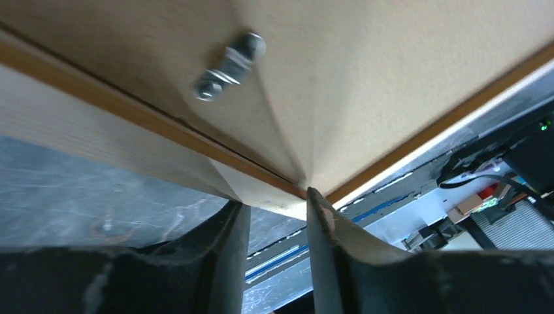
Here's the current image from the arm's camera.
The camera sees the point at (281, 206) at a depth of 0.158 m.
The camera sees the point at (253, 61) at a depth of 0.082 m.
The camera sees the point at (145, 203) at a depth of 0.125 m.
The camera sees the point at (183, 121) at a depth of 0.089 m.
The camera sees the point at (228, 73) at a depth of 0.082 m.
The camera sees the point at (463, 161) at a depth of 0.296 m.
